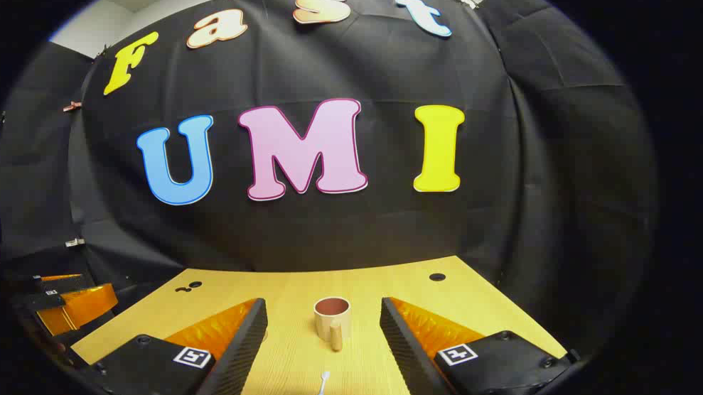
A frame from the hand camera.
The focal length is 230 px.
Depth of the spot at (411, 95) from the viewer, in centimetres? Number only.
63.1

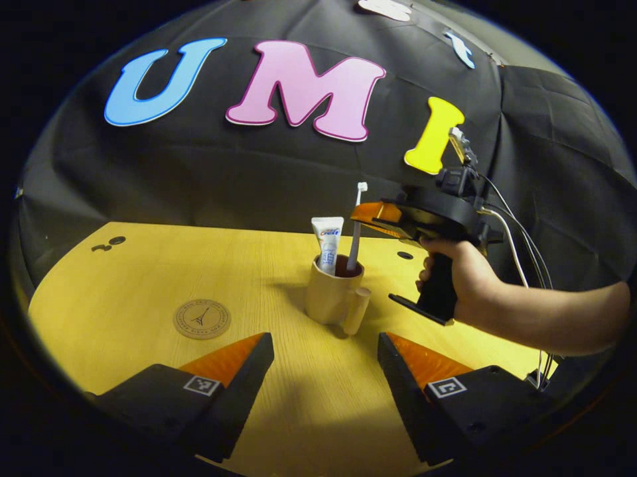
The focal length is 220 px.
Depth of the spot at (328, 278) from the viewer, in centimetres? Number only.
26.7

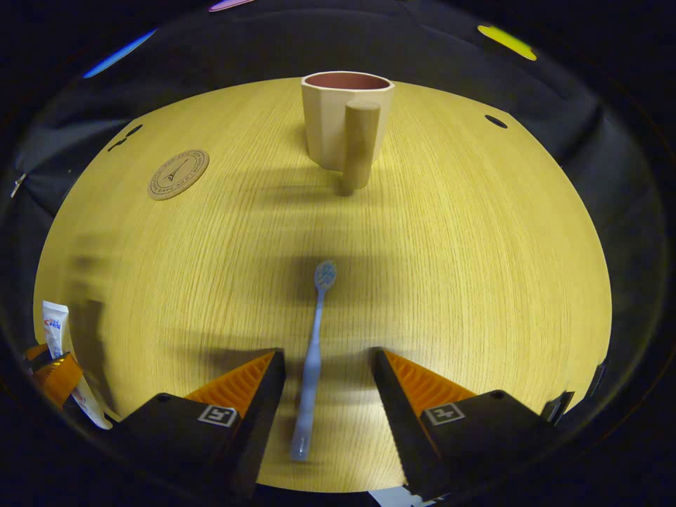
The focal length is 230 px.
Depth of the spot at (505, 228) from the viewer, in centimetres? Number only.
19.5

